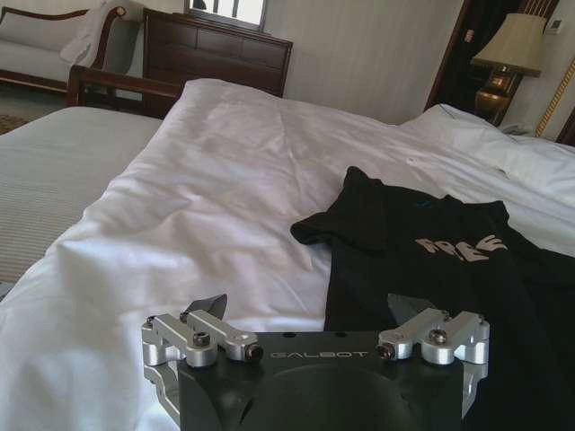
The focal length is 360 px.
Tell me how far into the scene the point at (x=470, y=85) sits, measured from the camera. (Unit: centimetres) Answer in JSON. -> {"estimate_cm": 339}
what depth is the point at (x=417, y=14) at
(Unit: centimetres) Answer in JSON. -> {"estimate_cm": 327}
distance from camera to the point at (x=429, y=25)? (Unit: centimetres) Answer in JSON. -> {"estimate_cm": 333}
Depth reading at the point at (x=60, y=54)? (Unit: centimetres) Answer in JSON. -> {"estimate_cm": 269}
